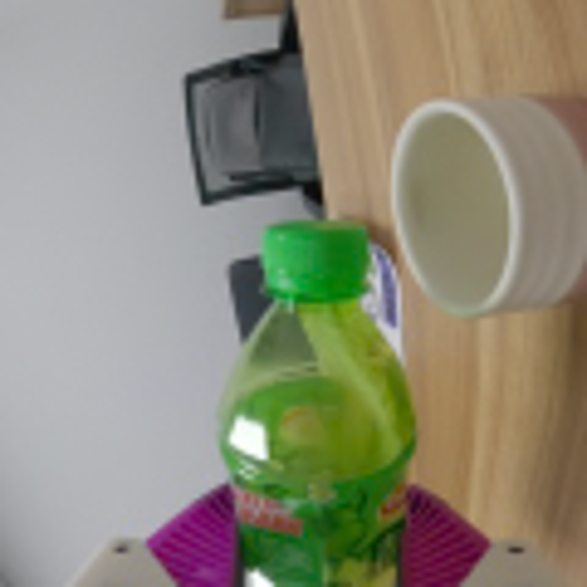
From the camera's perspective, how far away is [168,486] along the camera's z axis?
1.687m

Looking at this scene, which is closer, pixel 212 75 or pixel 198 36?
pixel 212 75

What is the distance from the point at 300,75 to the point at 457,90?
2.812ft

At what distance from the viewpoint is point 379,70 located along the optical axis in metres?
0.304

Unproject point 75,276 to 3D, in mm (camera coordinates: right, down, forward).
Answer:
(-822, -71, 1464)

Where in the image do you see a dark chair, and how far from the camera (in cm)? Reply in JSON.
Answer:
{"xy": [242, 119], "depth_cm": 103.8}

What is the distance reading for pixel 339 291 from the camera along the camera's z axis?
100mm

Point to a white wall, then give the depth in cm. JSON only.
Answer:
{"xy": [12, 305], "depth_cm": 142.0}

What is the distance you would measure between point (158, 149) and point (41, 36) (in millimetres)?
769

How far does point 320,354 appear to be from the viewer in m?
0.097

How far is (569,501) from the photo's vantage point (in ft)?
0.582

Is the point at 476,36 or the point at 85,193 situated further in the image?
the point at 85,193

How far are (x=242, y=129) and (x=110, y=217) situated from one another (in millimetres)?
696

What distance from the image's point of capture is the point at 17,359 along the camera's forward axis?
145.4cm

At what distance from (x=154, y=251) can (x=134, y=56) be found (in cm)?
77.0

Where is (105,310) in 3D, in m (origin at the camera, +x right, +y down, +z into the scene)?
(-0.715, 0.059, 1.510)

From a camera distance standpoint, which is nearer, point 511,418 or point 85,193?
point 511,418

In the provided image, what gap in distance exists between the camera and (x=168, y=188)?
1.487m

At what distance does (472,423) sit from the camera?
10.91 inches
